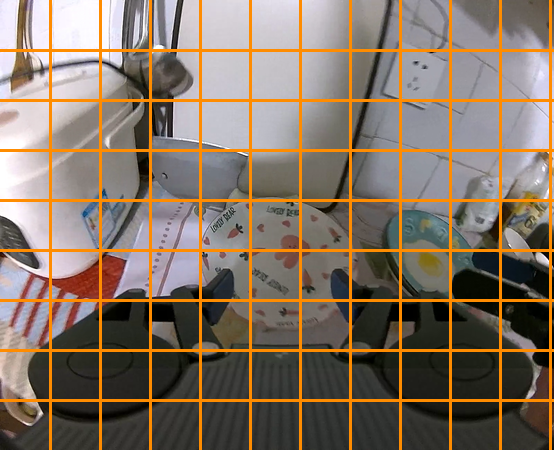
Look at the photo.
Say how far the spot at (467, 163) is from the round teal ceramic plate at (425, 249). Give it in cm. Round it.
Measured point to point, the spot at (467, 163) and the round teal ceramic plate at (425, 249) are 22 centimetres apart.
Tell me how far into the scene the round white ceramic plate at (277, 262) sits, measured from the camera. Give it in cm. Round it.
From where the picture was taken, the round white ceramic plate at (277, 262) is about 34 centimetres away.
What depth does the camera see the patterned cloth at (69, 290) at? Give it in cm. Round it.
The patterned cloth at (69, 290) sits 24 centimetres from the camera.
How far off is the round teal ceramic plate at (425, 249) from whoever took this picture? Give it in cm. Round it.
In this image, the depth of the round teal ceramic plate at (425, 249) is roughly 38 centimetres.
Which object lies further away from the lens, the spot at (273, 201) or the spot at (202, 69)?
Of the spot at (273, 201) and the spot at (202, 69), the camera is farther from the spot at (273, 201).
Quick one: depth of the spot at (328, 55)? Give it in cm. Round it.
The scene depth at the spot at (328, 55) is 29 centimetres.
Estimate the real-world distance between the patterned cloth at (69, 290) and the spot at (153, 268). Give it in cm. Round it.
The spot at (153, 268) lies at a distance from the patterned cloth at (69, 290) of about 13 centimetres.
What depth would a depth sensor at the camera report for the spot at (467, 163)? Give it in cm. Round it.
From where the picture was taken, the spot at (467, 163) is about 42 centimetres away.
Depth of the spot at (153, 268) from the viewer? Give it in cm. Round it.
The distance between the lens and the spot at (153, 268) is 30 centimetres.
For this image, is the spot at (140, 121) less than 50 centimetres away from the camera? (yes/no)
yes
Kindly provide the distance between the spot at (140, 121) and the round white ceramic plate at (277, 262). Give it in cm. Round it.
The vector from the spot at (140, 121) to the round white ceramic plate at (277, 262) has a length of 29 centimetres.
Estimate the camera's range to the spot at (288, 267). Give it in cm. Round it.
The spot at (288, 267) sits 34 centimetres from the camera.
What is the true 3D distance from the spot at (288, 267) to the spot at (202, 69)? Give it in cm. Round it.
Measured in 3D, the distance from the spot at (288, 267) to the spot at (202, 69) is 29 centimetres.
